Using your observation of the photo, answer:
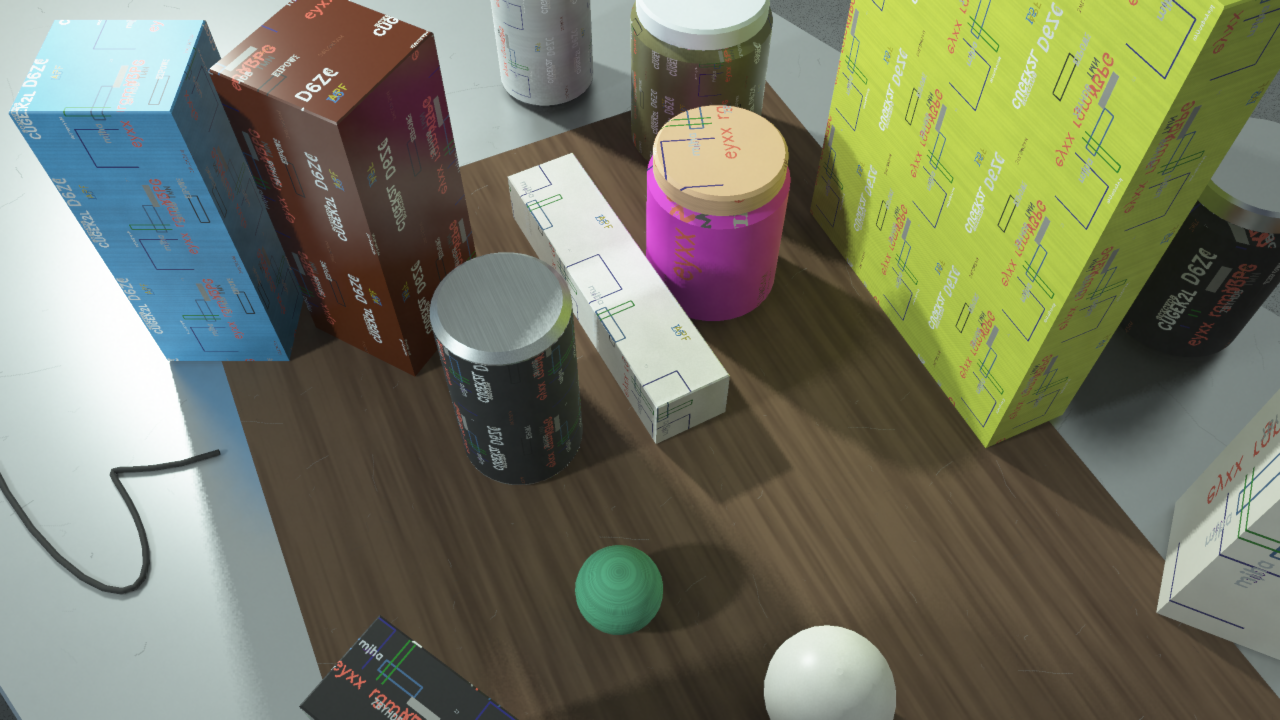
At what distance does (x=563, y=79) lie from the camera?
28.27 inches

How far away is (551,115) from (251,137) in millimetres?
277

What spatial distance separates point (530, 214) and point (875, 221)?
20.4 cm

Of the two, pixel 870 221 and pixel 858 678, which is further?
pixel 870 221

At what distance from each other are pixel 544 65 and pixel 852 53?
0.228 m

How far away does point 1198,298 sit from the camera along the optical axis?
1.872 ft

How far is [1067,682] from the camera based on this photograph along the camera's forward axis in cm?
50.7

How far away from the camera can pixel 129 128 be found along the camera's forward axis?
1.526 ft

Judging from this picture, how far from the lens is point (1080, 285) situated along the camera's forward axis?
18.36 inches

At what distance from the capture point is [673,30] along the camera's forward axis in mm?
606

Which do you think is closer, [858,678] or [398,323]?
[858,678]

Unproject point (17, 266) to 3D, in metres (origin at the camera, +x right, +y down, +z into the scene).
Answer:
(-0.388, -0.058, 0.655)

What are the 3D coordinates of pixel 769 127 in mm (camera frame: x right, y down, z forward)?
(71, -127, 573)

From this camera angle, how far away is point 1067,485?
568mm

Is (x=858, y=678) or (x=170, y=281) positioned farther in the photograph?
(x=170, y=281)

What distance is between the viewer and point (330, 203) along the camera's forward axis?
50.3 centimetres

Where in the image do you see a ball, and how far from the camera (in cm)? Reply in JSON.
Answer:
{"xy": [829, 678], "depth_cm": 44.9}

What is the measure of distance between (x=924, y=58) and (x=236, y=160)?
34.6cm
